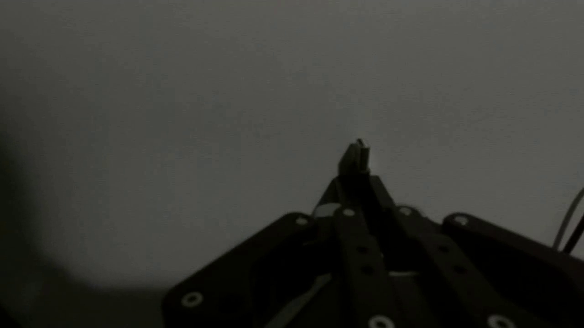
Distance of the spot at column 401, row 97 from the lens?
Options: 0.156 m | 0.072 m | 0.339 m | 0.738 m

0.156 m

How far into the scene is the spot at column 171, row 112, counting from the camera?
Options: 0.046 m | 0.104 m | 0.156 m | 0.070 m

0.156 m

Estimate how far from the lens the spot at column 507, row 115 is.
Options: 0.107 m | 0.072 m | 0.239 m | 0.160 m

0.160 m

